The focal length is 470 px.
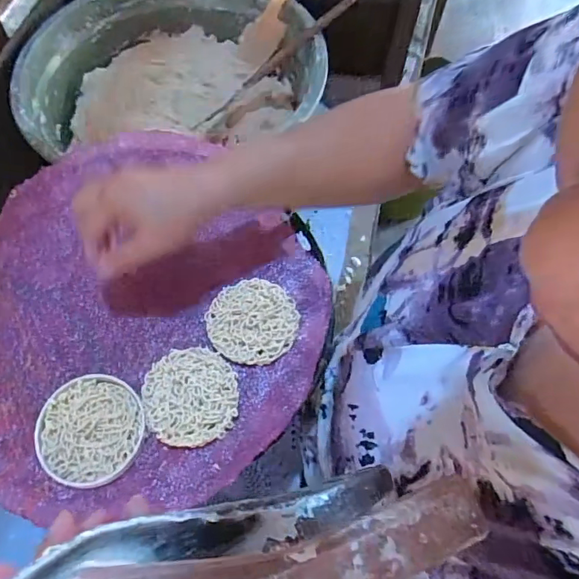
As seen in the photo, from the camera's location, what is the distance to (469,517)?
0.587 ft

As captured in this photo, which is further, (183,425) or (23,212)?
(23,212)

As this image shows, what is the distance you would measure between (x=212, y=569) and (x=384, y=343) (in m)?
0.221

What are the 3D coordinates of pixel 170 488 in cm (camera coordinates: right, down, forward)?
(-9.1, 15.2, 34.5)

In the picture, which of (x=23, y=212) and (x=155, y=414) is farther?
(x=23, y=212)

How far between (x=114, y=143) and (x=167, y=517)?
0.419 metres

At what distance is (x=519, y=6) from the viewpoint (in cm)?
228.5

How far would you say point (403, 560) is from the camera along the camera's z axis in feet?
0.533

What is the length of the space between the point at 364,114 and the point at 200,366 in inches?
9.54

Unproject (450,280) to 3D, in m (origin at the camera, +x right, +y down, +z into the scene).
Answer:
(0.099, -0.005, 0.308)

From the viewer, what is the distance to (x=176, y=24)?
0.774 m

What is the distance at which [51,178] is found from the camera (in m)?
0.482

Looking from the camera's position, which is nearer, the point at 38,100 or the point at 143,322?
the point at 143,322

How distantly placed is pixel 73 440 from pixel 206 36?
2.254ft

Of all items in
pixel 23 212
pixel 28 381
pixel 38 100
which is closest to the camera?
pixel 28 381

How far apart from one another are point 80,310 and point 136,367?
80 mm

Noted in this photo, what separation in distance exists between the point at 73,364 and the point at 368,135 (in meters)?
0.312

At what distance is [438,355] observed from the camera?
0.308 m

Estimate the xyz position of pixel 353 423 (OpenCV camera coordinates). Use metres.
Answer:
(0.044, 0.095, 0.334)

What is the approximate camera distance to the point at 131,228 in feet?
1.155

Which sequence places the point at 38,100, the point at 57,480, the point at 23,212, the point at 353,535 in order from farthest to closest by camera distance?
the point at 38,100, the point at 23,212, the point at 57,480, the point at 353,535

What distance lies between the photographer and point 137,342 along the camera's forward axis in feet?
1.341

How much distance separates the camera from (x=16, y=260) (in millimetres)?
433
